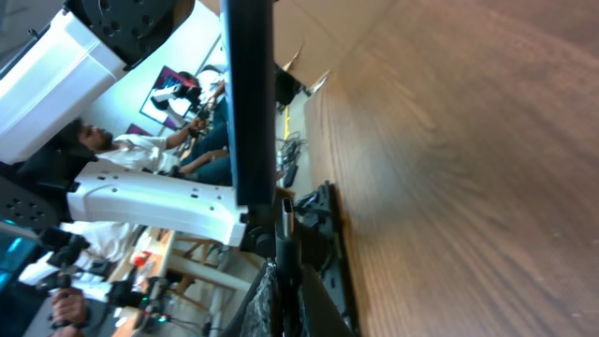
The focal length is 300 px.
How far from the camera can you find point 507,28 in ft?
1.37

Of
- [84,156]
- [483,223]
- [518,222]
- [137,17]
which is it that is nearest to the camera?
[137,17]

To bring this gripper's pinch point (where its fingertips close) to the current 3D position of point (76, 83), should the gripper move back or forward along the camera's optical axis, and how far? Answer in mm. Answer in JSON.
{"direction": "forward", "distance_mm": 147}

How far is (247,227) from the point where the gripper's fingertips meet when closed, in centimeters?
28.4

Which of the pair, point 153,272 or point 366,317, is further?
point 153,272

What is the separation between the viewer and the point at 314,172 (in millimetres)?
651

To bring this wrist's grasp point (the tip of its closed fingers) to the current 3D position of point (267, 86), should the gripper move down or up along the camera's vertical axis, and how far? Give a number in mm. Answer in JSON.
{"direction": "up", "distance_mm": 50}

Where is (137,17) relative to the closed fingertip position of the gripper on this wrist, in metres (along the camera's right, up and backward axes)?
(-0.112, 0.140, -0.116)

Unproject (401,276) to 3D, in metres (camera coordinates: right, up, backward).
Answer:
(0.124, -0.129, -0.358)

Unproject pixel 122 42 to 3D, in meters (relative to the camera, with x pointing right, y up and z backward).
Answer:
(-0.129, 0.092, -0.222)

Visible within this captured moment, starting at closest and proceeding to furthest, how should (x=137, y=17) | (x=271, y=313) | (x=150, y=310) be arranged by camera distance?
1. (x=271, y=313)
2. (x=137, y=17)
3. (x=150, y=310)

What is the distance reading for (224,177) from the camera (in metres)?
1.93

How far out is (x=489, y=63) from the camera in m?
0.41

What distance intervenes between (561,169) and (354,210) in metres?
0.27

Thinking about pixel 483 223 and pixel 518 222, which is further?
pixel 483 223

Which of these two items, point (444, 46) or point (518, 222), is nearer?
point (518, 222)

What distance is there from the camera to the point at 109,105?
10.878 feet

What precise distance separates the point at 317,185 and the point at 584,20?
0.44 m

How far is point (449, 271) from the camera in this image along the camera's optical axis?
1.038 ft

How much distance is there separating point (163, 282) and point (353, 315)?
1236 mm

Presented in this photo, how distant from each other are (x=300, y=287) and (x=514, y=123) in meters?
0.37

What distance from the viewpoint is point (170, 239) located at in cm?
153.3

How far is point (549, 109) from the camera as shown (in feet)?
1.04

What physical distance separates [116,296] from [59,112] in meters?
1.34

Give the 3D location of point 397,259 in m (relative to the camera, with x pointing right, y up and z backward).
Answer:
(0.124, -0.114, -0.373)

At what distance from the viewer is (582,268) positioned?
23.7cm

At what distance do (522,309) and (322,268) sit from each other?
9.10 inches
